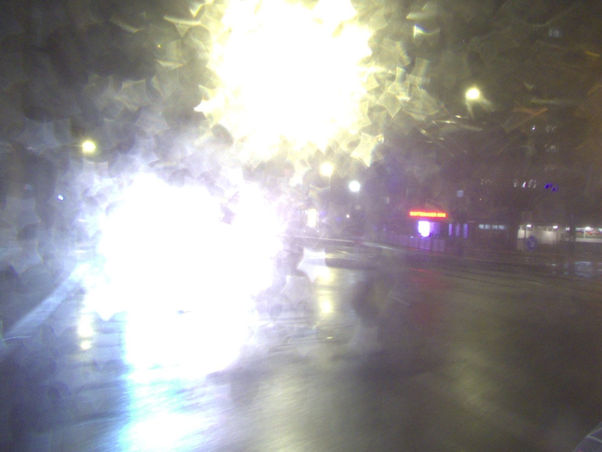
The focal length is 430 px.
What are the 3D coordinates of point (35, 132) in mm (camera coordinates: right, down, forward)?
(-9647, -3270, 14760)

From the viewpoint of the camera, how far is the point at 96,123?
55.6ft

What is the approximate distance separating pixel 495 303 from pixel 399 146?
2233 inches

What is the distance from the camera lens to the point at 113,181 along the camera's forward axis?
38.5 meters

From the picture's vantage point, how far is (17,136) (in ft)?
39.7

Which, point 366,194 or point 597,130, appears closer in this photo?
point 597,130

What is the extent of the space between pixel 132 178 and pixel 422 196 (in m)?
39.5

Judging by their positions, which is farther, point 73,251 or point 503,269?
point 73,251

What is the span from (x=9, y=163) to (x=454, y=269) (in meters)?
14.1

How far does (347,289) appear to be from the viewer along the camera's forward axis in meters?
10.3

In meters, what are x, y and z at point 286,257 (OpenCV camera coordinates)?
(-0.65, 1.27, 18.34)

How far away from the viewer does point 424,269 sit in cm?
1498

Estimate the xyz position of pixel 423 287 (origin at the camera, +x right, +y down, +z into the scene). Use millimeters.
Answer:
(2930, 1432, 10891)

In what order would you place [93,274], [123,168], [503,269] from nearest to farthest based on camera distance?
[93,274]
[503,269]
[123,168]

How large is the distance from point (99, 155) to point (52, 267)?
27057 mm

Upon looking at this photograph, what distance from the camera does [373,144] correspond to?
70015 mm

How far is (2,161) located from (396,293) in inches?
429

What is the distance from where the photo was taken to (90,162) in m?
35.8

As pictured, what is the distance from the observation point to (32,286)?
8.75 m

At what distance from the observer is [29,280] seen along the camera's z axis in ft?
30.2

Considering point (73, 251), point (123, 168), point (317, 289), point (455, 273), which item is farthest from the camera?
point (123, 168)

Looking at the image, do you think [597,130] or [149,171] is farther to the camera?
[597,130]

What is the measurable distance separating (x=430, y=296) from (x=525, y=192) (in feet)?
178
